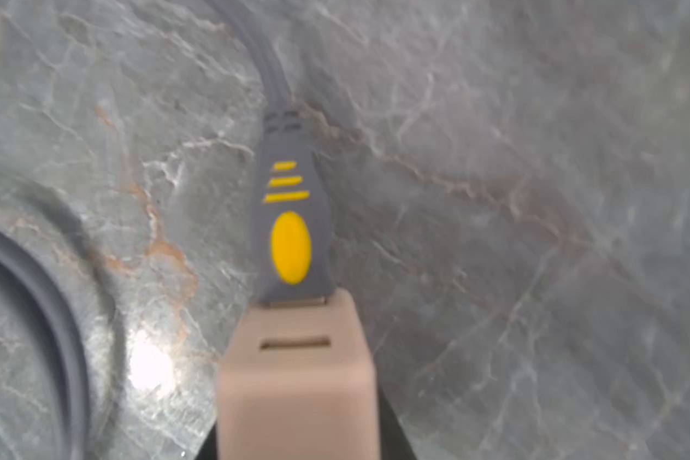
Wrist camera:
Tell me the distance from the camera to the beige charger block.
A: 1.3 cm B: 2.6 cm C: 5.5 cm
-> C
